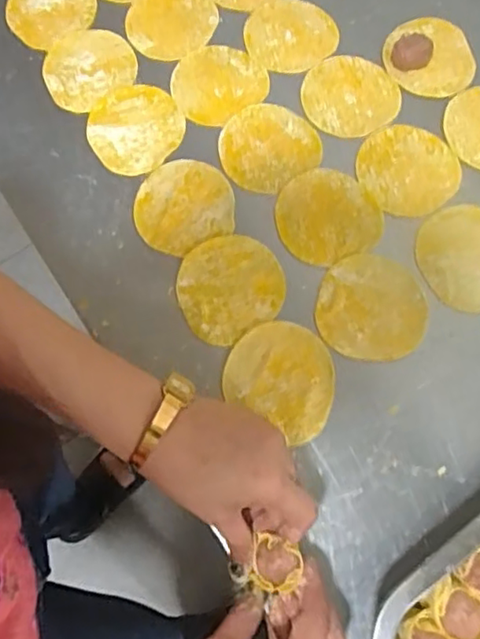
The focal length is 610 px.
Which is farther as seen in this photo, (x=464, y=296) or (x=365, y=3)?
(x=365, y=3)

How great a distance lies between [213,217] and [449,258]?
0.623 ft

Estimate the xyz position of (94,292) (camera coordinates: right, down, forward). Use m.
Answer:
(-0.113, -0.023, 0.474)

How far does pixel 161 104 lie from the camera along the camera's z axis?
504 mm

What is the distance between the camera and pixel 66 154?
49.1 centimetres

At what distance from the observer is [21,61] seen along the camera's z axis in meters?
0.512

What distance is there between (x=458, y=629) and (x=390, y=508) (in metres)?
0.075

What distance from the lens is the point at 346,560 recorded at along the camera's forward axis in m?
0.441

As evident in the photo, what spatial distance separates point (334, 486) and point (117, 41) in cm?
41.3

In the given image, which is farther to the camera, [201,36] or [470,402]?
[201,36]

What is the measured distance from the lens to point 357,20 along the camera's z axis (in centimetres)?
52.6

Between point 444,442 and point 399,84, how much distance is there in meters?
0.296

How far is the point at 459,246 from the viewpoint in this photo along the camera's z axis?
48.2 cm

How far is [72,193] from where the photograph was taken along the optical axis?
0.487 metres

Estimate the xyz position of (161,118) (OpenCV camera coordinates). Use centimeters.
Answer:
(-6.8, -17.4, 50.1)

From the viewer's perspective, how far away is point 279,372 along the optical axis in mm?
464

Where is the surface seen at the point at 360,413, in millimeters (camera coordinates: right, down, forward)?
(87, 65, 462)

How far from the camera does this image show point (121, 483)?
3.777ft

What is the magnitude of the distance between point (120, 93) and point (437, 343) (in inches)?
13.19

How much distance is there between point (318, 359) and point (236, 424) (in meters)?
0.106

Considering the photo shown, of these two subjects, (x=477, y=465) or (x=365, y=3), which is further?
(x=365, y=3)
